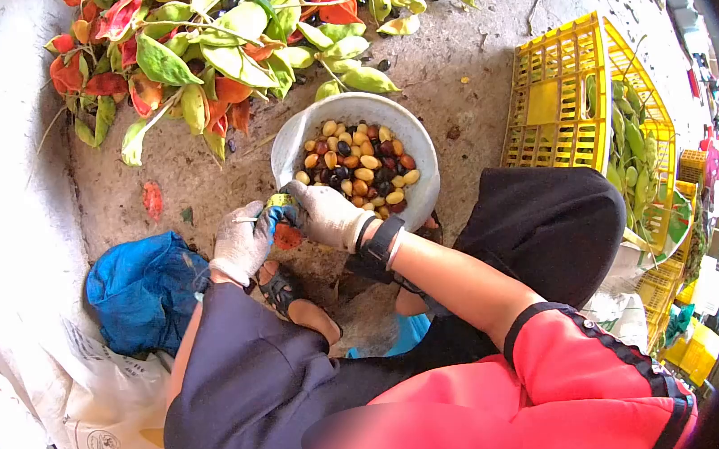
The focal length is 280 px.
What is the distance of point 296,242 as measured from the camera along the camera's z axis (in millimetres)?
439

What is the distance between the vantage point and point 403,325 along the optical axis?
23.70 inches

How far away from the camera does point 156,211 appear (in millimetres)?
474

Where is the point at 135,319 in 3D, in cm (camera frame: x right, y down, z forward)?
(-47.8, 21.8, 42.4)

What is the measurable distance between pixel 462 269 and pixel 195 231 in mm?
512

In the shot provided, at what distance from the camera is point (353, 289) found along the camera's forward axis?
584mm

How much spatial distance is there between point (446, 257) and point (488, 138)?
399 mm

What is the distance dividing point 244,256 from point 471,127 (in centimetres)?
53.2

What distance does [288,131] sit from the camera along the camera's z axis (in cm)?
41.9

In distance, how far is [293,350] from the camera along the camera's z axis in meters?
0.26

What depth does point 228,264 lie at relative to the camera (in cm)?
31.2

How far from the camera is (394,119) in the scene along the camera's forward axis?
47.4 centimetres

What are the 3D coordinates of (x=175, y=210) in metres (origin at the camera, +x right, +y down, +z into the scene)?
(-0.385, -0.025, 0.484)

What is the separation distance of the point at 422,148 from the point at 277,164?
0.25 m

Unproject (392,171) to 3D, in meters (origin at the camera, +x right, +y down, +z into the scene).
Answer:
(0.062, -0.100, 0.508)

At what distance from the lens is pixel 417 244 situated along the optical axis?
1.069 ft
